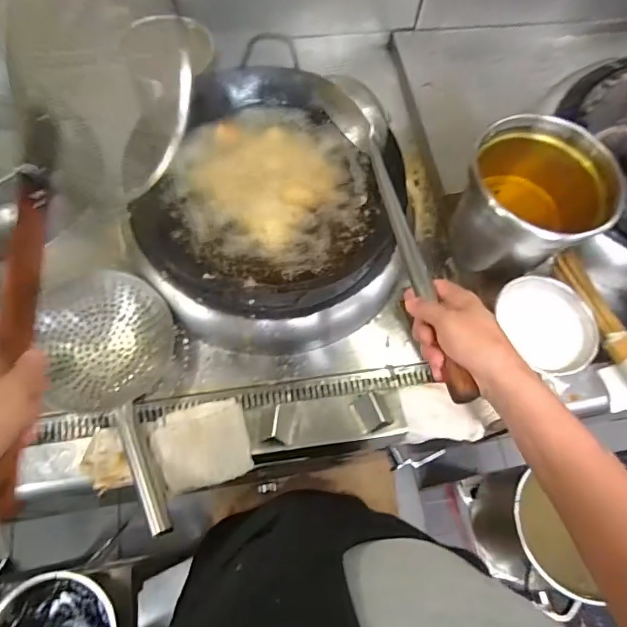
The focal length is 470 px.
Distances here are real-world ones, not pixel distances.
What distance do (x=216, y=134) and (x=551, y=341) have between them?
657 mm

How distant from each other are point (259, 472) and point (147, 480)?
2.342 ft

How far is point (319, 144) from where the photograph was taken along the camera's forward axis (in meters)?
0.804

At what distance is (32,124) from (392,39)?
867 millimetres

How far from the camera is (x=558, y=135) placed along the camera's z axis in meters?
0.728

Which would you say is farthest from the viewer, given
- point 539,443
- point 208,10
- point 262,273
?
point 208,10

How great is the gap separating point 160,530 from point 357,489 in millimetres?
872

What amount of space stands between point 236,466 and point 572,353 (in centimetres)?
55.8

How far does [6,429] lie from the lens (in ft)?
1.165

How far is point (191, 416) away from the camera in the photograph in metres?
0.706

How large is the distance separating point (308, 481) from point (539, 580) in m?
0.719

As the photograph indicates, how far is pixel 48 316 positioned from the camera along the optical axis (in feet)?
2.491

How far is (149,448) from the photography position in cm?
68.7

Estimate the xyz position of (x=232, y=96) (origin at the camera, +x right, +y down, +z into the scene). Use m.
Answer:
(-0.141, -0.375, 0.806)

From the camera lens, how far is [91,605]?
0.590 meters

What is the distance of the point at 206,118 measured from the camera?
80.8 centimetres

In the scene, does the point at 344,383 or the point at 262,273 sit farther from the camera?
the point at 344,383

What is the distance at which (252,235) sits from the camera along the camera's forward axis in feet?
2.403

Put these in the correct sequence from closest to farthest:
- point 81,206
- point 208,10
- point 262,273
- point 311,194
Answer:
point 262,273
point 311,194
point 81,206
point 208,10

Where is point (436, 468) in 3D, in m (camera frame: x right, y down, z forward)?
(0.367, 0.463, 1.394)

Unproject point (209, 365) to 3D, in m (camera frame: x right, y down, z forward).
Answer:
(-0.182, 0.091, 0.821)

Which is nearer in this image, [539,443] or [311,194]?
[539,443]

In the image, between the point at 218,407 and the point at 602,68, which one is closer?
the point at 218,407
